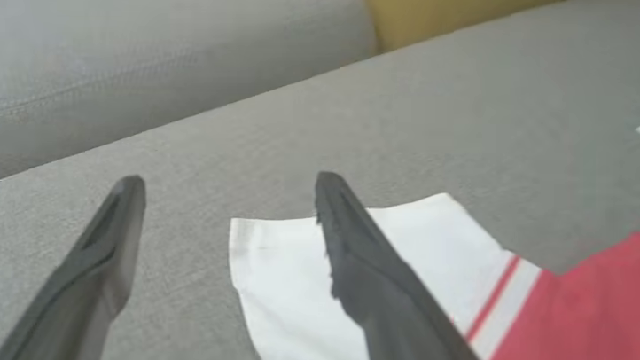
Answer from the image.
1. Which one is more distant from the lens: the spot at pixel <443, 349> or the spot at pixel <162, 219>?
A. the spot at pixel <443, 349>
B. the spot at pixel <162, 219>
B.
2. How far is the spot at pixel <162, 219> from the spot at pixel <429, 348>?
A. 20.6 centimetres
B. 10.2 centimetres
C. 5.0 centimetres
A.
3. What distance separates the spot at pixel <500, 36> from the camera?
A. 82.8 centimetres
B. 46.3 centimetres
B.
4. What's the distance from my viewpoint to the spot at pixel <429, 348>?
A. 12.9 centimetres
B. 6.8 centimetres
B.
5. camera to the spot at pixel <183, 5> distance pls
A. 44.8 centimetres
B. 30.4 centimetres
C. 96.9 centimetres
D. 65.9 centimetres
A.
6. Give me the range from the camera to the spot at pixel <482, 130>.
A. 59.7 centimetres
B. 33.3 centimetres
B.
